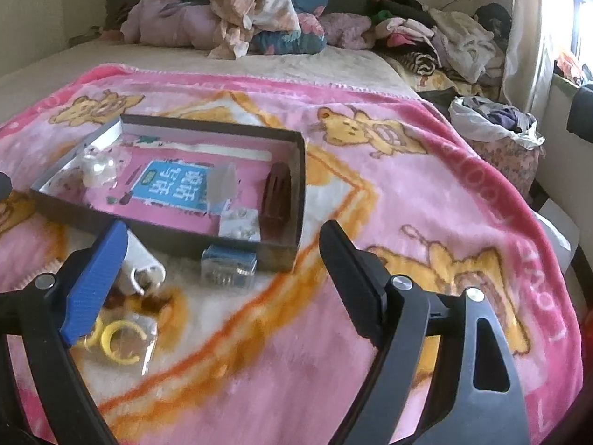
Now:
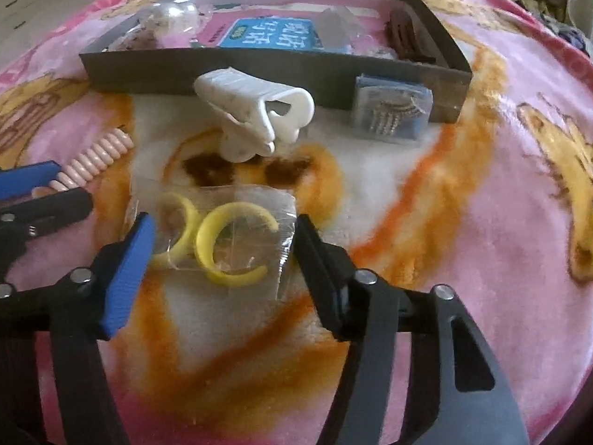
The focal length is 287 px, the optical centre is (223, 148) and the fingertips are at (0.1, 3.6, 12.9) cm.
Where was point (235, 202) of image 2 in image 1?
[123, 320]
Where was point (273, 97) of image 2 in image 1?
[140, 269]
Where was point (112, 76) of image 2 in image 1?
[52, 212]
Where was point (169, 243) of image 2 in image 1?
[85, 337]
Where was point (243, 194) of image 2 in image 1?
[127, 316]
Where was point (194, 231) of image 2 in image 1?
[99, 333]
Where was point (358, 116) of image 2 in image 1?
[202, 276]
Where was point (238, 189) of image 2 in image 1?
[125, 312]
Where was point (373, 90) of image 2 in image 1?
[213, 261]
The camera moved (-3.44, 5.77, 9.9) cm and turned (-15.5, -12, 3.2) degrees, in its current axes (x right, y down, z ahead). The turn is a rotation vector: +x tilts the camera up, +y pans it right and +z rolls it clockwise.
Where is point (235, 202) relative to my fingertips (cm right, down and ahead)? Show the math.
Match in image 1: (123, 320)
Lens distortion: too large to triangulate
Depth: about 12.1 cm
Right of the camera = (x - centre x) * depth / focal length = (235 - 223) * 12.1 / 287 = 0.5 cm
Down from the camera = (y - centre y) * depth / focal length = (202 - 148) * 12.1 / 287 = 2.3 cm
Offset = (right, down, depth) - fingertips = (0.5, 2.3, 12.1) - (0.1, 3.6, 12.9) = (0.4, -1.3, -0.8) cm
Between the fingers? maybe
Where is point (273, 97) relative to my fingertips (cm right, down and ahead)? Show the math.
Match in image 1: (140, 269)
Lens distortion: too large to triangulate
Depth: about 11.8 cm
Right of the camera = (x - centre x) * depth / focal length = (273 - 223) * 11.8 / 287 = 2.1 cm
Down from the camera = (y - centre y) * depth / focal length = (97 - 148) * 11.8 / 287 = -2.1 cm
Offset = (right, down, depth) - fingertips = (2.1, -2.1, 11.8) - (0.1, 3.6, 12.9) = (2.0, -5.7, -1.1) cm
Between the fingers? no
